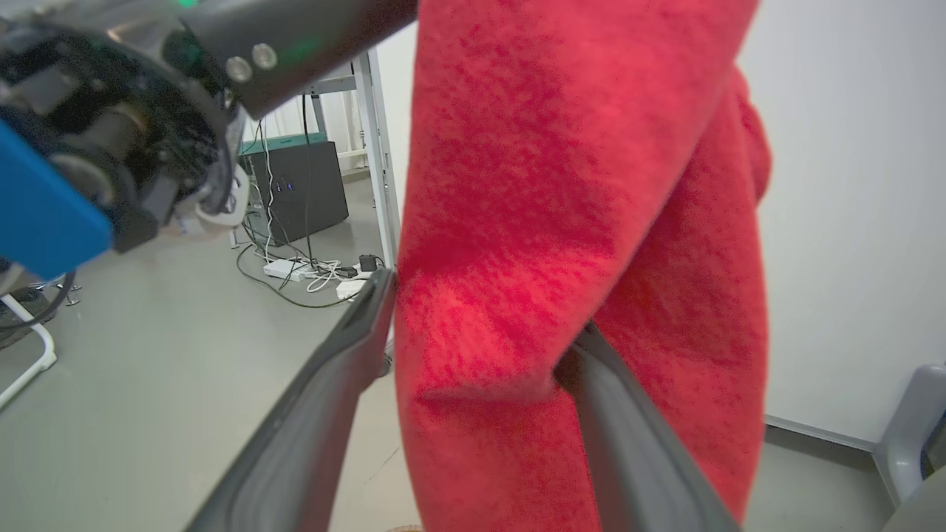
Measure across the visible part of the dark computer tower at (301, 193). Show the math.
Physical span ≈ 48.1 cm
Opposite edges: (285, 147), (314, 231)
Span in pixels = √((314 − 285)² + (231 − 147)²) = 89 px
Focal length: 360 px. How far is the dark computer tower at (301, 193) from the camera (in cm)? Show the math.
Depth = focal length × physical span ÷ span in pixels = 360 × 48.1 ÷ 89 = 194.6 cm
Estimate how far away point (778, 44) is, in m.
0.437
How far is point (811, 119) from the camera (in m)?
0.447
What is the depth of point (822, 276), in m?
0.503
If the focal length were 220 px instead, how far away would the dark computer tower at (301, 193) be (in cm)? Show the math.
Depth = focal length × physical span ÷ span in pixels = 220 × 48.1 ÷ 89 = 118.9 cm
